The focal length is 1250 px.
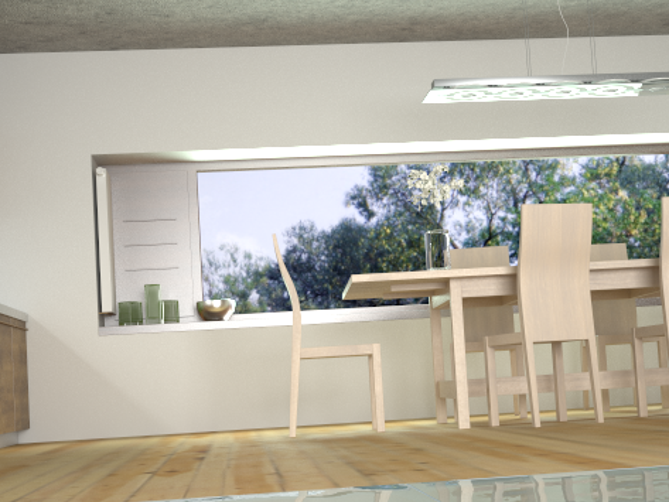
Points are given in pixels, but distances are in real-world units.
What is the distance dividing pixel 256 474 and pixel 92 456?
6.59 ft

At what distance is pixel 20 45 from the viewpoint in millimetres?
7861

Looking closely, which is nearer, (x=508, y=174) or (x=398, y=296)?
(x=398, y=296)

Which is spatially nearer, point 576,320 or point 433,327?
point 576,320

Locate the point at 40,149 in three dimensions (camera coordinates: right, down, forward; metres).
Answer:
(-1.85, -0.64, 7.97)

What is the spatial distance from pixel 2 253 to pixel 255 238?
164cm

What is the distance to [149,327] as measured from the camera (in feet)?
25.9

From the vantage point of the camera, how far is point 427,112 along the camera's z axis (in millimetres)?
8194

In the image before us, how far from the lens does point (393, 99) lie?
819 centimetres

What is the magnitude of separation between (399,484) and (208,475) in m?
0.91

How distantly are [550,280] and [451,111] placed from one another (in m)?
2.66

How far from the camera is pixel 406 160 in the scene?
8.56 meters

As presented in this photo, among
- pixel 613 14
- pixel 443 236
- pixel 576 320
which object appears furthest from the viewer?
pixel 613 14

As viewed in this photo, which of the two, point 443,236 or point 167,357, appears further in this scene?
point 167,357

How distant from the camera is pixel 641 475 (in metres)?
2.80

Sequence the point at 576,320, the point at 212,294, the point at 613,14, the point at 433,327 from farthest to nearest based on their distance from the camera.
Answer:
the point at 212,294 → the point at 613,14 → the point at 433,327 → the point at 576,320

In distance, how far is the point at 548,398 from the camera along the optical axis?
26.4ft

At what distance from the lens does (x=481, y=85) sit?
21.5ft

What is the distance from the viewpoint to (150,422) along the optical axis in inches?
309

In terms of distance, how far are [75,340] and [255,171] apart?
5.46 ft

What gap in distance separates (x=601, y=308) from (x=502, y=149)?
5.02ft

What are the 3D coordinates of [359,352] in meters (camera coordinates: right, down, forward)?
(0.13, 0.51, 6.22)

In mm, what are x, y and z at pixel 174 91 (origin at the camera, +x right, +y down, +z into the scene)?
(-1018, -1018, 8076)
